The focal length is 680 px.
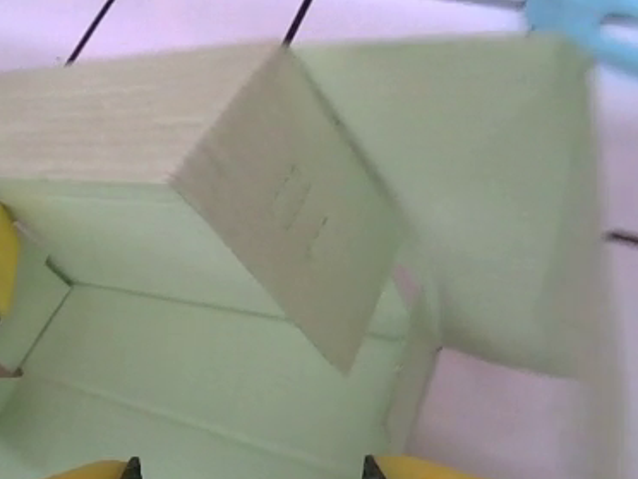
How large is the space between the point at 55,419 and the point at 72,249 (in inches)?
2.39

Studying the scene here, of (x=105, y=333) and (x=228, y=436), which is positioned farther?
(x=105, y=333)

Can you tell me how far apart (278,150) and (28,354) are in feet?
0.581

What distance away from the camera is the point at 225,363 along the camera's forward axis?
23.1 centimetres

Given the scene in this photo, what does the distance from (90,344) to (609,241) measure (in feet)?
0.610

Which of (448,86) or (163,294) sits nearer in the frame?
(448,86)

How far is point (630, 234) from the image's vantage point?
0.243 metres

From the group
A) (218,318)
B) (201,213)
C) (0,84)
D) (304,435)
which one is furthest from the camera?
(218,318)

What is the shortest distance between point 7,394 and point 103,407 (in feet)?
0.129

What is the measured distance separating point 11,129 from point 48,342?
141 millimetres

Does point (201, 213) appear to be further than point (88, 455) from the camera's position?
No

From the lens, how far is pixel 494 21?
0.296 metres

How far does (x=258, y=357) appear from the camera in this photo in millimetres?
230

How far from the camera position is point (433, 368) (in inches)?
8.94

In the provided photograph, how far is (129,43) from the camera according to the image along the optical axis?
31.6 centimetres

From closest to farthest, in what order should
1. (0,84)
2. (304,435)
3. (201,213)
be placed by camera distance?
(201,213) < (0,84) < (304,435)

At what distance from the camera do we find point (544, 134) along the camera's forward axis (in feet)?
0.369

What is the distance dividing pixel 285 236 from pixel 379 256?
2.9cm

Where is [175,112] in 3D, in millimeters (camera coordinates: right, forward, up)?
(-23, 106, 20)

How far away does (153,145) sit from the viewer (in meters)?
0.100

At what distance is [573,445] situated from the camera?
0.694 ft

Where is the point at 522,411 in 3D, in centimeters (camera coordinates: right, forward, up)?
(6.2, 21.8, -5.3)

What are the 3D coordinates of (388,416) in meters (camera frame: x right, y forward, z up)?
(0.021, 0.215, -0.055)
